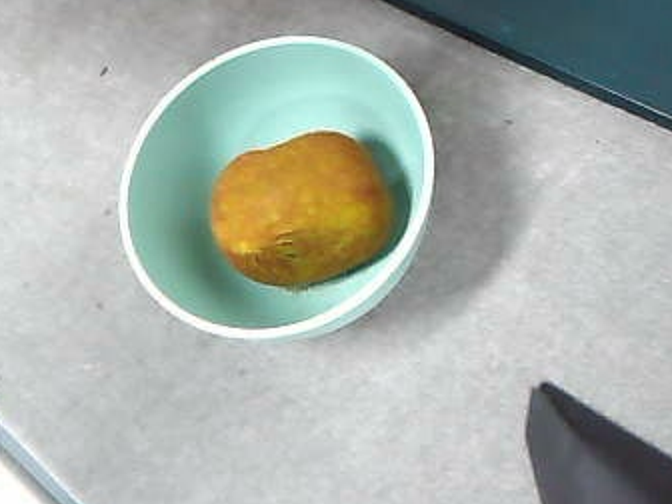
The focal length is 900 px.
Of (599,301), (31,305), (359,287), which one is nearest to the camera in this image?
(599,301)

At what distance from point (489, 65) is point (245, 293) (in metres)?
0.140

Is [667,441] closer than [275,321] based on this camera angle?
Yes

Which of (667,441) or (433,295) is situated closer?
(667,441)

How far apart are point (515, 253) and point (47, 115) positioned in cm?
23.7

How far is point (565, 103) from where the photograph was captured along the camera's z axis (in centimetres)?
36.8

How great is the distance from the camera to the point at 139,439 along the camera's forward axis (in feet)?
1.201

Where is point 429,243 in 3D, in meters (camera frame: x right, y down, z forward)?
(0.037, -0.004, 0.364)

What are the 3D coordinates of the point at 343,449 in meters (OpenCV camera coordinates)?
(0.002, 0.074, 0.344)

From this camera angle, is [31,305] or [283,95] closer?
[283,95]

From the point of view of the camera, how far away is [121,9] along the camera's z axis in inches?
17.53

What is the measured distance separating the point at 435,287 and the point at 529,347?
42 mm

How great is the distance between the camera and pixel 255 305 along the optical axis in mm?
359

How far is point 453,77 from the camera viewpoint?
0.385 metres

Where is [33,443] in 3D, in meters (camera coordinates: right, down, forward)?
(-0.127, 0.081, 0.376)

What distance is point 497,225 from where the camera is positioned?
1.177 feet

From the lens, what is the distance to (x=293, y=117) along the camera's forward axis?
37.5 cm

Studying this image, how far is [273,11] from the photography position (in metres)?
0.421

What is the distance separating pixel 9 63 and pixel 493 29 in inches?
9.69

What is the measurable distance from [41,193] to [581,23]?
253 mm

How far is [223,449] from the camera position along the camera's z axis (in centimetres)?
35.6

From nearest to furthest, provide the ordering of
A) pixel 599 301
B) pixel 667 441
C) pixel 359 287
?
pixel 667 441, pixel 599 301, pixel 359 287

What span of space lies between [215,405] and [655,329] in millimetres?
167
